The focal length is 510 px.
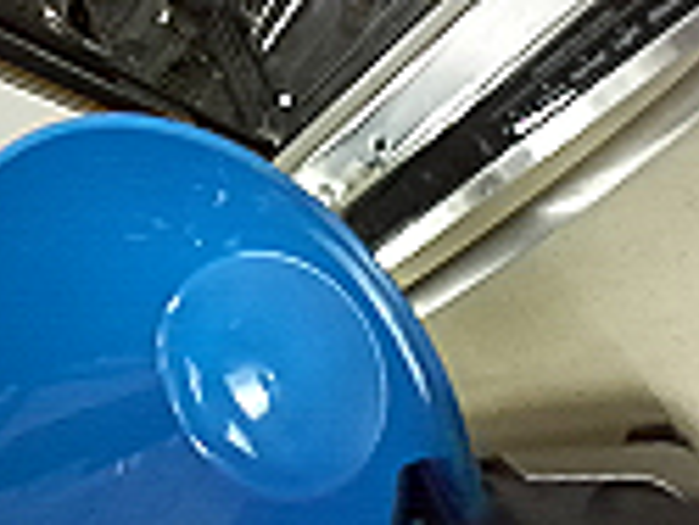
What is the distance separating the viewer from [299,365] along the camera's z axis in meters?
0.184

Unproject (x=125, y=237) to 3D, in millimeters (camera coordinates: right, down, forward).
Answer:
(-77, -9, 176)

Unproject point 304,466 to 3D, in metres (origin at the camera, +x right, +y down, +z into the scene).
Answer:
(-0.016, 0.076, 0.188)

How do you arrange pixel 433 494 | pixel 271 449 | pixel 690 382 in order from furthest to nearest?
pixel 690 382
pixel 271 449
pixel 433 494

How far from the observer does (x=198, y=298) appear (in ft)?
0.648

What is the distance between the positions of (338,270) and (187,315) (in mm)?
76

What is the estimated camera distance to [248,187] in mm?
136

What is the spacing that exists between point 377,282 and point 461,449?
0.124 feet

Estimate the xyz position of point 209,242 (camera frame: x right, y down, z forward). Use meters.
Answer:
(-0.049, -0.007, 0.178)

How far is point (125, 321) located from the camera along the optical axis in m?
0.199

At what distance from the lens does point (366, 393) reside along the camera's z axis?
0.169m

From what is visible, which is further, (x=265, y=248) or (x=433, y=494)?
(x=265, y=248)

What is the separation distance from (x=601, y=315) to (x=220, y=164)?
0.772 meters

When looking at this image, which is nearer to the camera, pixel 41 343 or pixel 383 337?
pixel 383 337

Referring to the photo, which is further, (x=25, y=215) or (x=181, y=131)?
(x=25, y=215)

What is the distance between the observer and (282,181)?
0.129 meters

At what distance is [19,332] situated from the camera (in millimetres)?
182

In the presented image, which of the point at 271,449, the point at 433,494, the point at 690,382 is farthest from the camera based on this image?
the point at 690,382

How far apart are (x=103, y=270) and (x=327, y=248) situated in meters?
0.103

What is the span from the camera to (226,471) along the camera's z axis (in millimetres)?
203

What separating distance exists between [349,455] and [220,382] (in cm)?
6.1

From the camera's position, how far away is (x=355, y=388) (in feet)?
0.562

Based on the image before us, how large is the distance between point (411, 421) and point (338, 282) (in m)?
0.049
